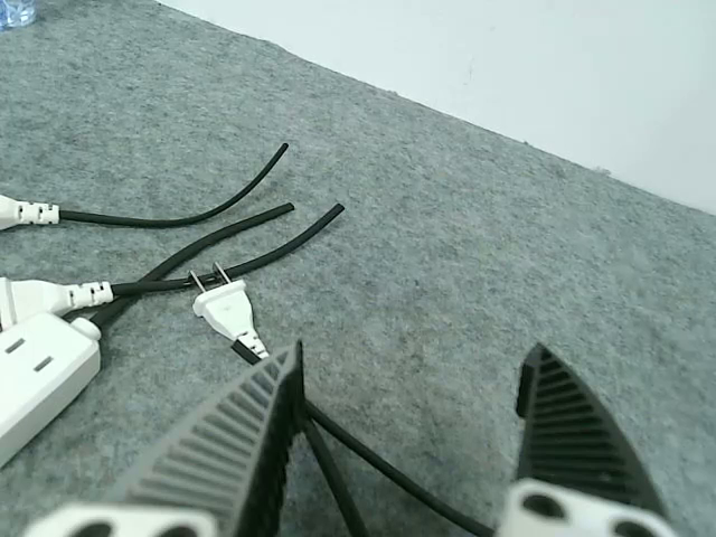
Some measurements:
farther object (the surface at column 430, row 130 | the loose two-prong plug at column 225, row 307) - the surface at column 430, row 130
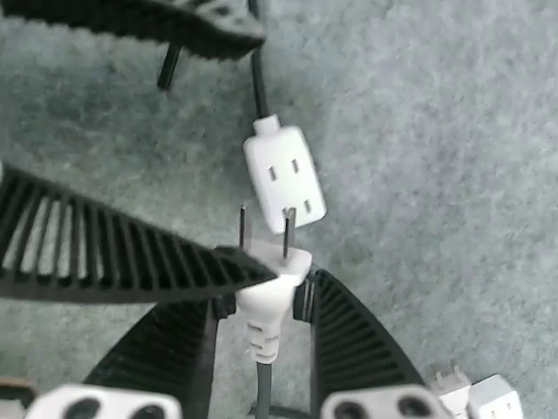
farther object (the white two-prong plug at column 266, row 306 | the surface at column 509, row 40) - the surface at column 509, row 40
